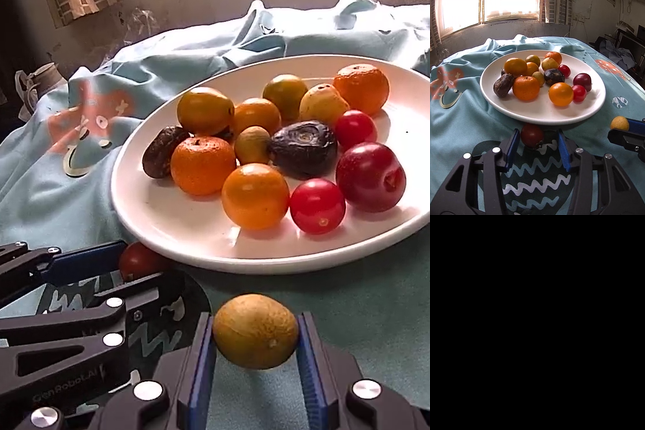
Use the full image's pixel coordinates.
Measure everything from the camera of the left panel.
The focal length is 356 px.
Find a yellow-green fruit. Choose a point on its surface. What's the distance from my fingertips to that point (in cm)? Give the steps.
Where the fingertips would meet: at (261, 331), depth ≈ 12.9 cm
Yellow-green fruit: at (255, 332), depth ≈ 10.6 cm
Ahead = object depth - fingertip depth = 10.6 - 12.9 = -2.3 cm
Right of the fingertips ≈ -0.2 cm
Down from the fingertips ≈ -0.6 cm
Distance = √(ahead² + right² + down²) = √((-2.3)² + (-0.2)² + (-0.6)²) = 2.4 cm
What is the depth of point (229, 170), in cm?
22.8
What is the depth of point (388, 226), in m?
0.18
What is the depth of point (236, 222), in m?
0.20
